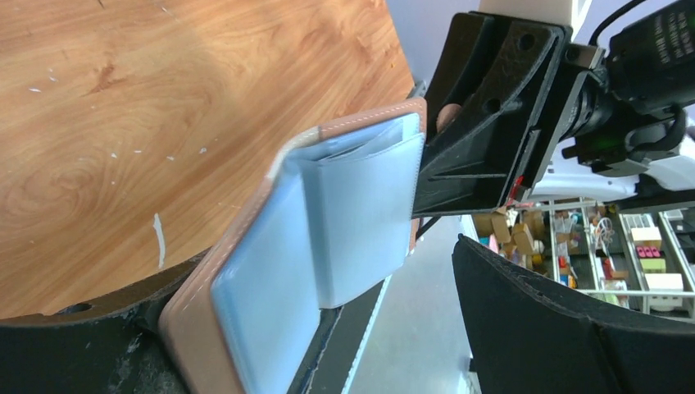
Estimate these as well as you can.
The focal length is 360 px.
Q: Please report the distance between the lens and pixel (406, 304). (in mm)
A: 513
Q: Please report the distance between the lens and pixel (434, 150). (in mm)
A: 178
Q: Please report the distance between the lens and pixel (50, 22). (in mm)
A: 185
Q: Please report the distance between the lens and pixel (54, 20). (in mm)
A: 187
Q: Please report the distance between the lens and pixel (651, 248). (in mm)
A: 3746
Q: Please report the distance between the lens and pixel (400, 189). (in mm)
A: 159
